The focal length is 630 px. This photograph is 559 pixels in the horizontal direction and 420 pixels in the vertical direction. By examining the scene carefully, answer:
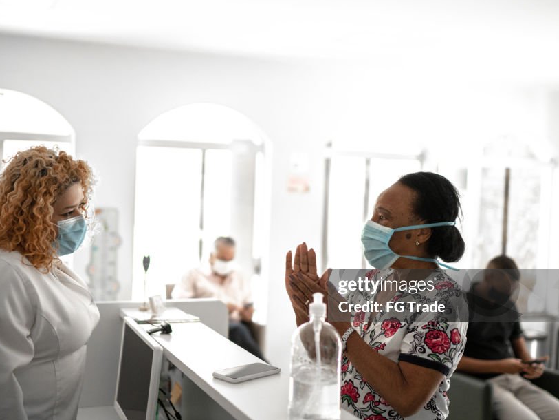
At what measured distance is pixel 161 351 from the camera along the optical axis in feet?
5.80

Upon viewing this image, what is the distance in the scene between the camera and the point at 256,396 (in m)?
1.40

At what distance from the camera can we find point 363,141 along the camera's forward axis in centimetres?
626

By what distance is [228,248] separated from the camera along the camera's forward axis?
5.07 meters

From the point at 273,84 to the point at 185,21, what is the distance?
52.4 inches

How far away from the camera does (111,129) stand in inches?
185

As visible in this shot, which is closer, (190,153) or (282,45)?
(282,45)

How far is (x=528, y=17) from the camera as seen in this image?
3.76 m

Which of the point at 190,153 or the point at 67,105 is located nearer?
the point at 67,105

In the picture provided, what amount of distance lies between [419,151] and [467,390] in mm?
3075

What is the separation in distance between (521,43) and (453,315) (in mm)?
3508

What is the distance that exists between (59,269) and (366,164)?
445 centimetres

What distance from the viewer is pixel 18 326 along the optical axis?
5.11 feet

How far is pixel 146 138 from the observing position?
5601mm

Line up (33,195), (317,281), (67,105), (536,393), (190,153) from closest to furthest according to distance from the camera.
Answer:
(317,281) → (33,195) → (536,393) → (67,105) → (190,153)

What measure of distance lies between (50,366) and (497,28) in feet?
11.3

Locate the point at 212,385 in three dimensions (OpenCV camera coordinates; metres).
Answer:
(-0.16, 0.41, 1.47)

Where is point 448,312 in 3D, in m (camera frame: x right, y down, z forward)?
(0.37, 0.23, 1.40)

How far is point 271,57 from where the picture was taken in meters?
5.03

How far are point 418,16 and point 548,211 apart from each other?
344cm

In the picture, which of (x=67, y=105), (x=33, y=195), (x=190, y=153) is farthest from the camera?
(x=190, y=153)

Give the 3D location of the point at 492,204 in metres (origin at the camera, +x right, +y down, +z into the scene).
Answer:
(2.10, -0.06, 6.28)

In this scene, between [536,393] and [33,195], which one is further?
[536,393]
